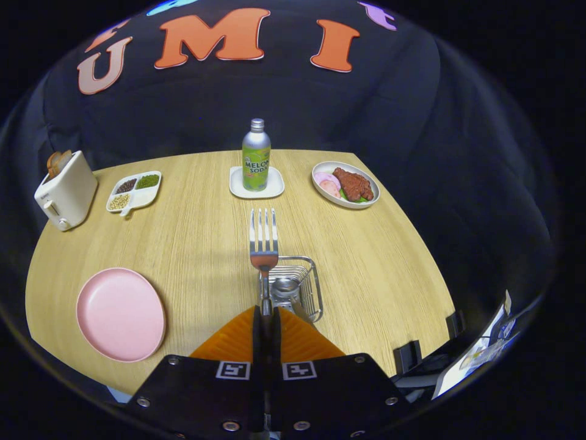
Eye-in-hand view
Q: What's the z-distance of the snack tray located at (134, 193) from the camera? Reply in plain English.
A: About 40.6 centimetres from the camera.
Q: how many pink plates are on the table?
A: just one
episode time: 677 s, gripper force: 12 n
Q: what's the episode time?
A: 677 s
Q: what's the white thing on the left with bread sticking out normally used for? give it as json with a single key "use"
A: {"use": "toasting bread"}
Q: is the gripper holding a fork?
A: yes, it is
